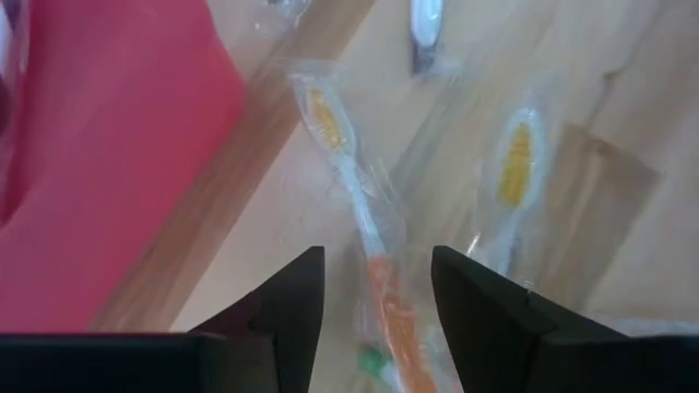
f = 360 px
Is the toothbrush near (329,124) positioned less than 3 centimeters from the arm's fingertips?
No.
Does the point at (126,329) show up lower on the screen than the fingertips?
Yes.
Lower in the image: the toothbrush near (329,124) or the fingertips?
The fingertips.
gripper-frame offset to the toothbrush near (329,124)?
2.0 centimeters to the left, then 3.5 centimeters up, then 5.1 centimeters forward.
